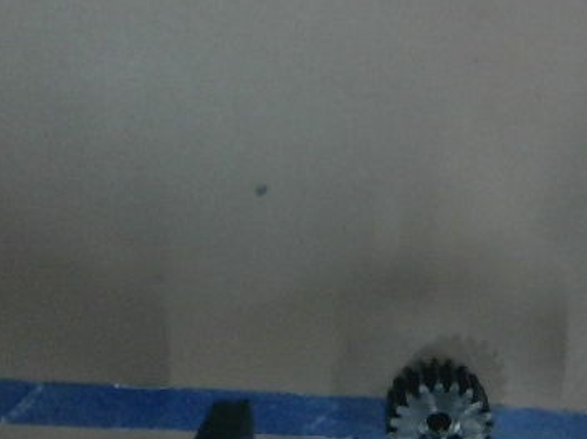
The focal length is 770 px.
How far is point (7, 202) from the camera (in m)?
0.16
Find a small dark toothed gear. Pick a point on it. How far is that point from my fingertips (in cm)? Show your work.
Where the fingertips would meet: at (462, 419), depth ~ 16.0 cm
Small dark toothed gear: at (440, 423), depth ~ 16.2 cm
Ahead = object depth - fingertip depth = 16.2 - 16.0 = 0.2 cm
Right of the fingertips ~ -0.4 cm
Down from the fingertips ~ 0.2 cm
Straight-line distance = sqrt(ahead**2 + right**2 + down**2) = sqrt(0.2**2 + (-0.4)**2 + 0.2**2) = 0.5 cm
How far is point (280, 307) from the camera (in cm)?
16.2
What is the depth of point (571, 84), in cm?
15.6
